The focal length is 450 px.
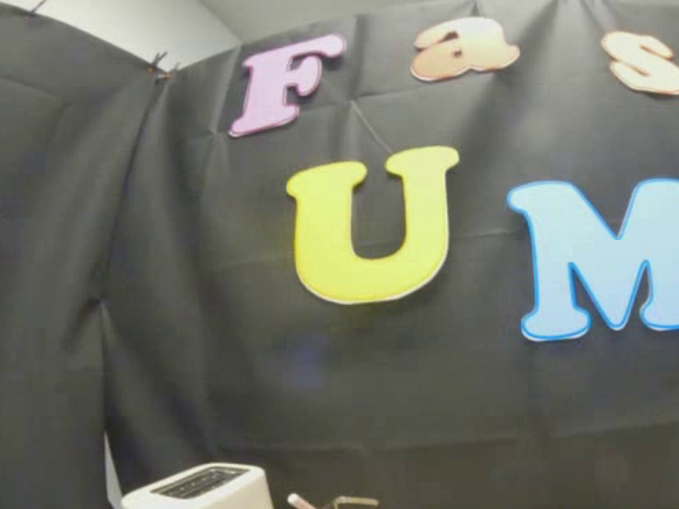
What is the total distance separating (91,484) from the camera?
29.85 inches

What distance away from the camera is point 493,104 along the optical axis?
865 mm

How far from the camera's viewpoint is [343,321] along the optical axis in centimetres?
81.8

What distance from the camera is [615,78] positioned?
0.796 meters

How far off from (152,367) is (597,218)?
3.321 feet

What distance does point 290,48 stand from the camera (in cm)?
116.2

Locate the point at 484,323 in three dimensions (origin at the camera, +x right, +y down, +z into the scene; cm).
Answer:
(25.4, 13.4, 72.9)

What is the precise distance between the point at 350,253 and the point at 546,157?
443mm

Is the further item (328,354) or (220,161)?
(220,161)

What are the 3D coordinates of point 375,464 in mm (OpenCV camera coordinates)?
(53, 437, 725)

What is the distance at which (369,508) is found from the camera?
0.593 metres

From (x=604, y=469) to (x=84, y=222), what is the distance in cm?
132.1

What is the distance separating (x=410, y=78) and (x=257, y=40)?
0.616m

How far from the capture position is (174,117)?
3.962 feet

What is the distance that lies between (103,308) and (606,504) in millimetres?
1237

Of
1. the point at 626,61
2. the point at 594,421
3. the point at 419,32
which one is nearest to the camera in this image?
the point at 594,421

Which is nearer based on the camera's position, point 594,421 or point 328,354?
point 594,421

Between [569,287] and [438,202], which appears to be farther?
[438,202]

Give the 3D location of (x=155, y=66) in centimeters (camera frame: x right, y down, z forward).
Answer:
(-69.8, -80.1, 136.3)

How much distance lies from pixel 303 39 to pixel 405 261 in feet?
2.870

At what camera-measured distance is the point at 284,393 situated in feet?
2.697

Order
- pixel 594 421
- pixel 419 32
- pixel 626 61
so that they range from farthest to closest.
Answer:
1. pixel 419 32
2. pixel 626 61
3. pixel 594 421

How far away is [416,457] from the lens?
70.3 cm
